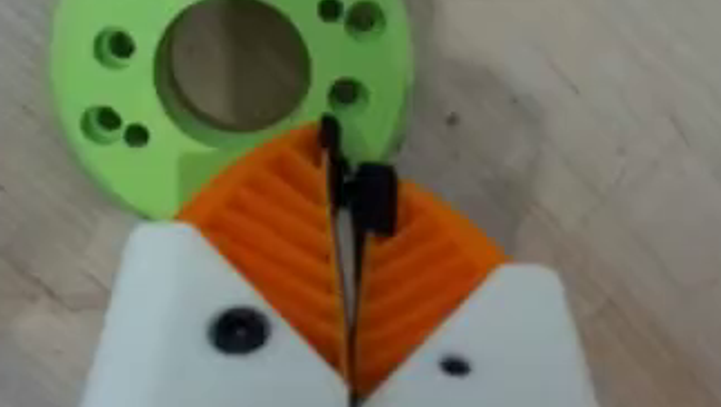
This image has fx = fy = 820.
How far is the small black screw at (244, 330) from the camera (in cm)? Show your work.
True size: about 1.0 cm
Edges: (210, 330), (268, 330)
Size in the image = 268 - 210 = 58 px
Depth = focal length * true size / size in the image = 820 * 1.0 / 58 = 14.1 cm
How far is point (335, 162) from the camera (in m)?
0.18
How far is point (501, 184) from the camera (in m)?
0.24
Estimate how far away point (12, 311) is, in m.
0.23
